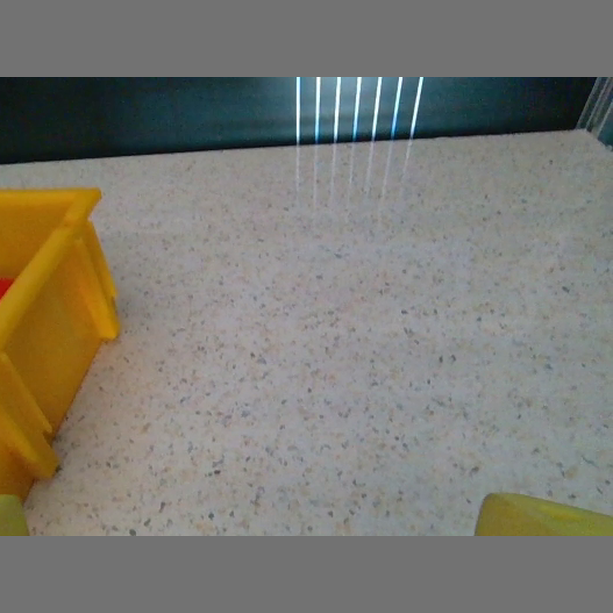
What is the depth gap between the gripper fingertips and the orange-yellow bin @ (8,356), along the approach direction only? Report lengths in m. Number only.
0.086

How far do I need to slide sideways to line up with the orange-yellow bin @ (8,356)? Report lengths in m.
0.091 to the left

